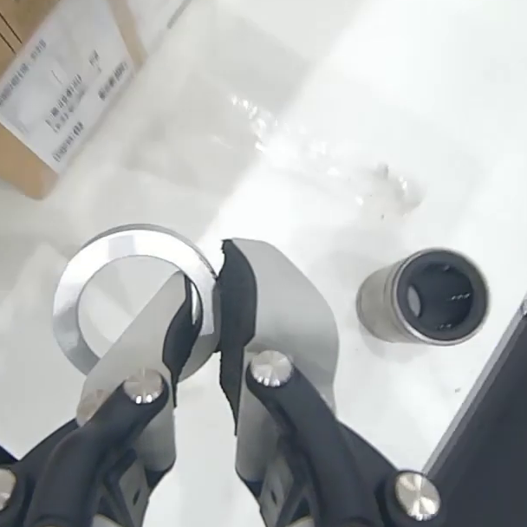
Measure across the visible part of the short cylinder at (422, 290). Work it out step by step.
True size ≈ 4.9 cm
Edge pixels: (419, 343), (426, 250)
Size in the image = √((426 − 419)² + (343 − 250)²) = 93 px
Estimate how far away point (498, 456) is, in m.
0.76
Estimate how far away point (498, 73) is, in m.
0.29
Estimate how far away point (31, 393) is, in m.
0.29
